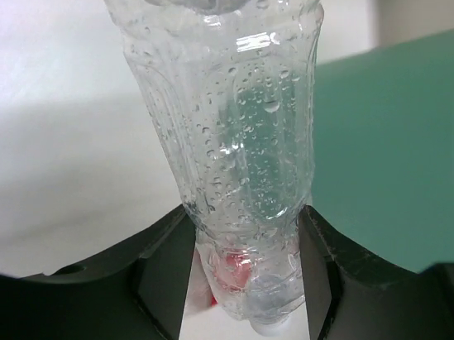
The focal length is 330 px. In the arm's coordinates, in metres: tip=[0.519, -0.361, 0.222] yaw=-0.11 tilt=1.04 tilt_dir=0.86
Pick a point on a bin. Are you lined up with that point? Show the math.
Bin: at (413, 138)
Going straight down, the gripper lands at: (102, 177)
Error right in the image ≈ 0.119 m
Error up in the image ≈ 0.034 m
Image right, in the arm's axes = (cos(yaw), sin(yaw)) = (cos(-0.11), sin(-0.11)) = (0.994, -0.110)
Image up, in the arm's axes = (-sin(yaw), cos(yaw)) = (0.110, 0.994)
Move = error right · image right + error up · image up = 0.119 · (0.994, -0.110) + 0.034 · (0.110, 0.994) = (0.122, 0.021) m
Target = tip + move = (0.519, -0.361) + (0.122, 0.021) = (0.641, -0.340) m
Distance to move = √(0.122² + 0.021²) = 0.124 m
Lined up (within 0.02 m)? 0.124 ≥ 0.02, so no
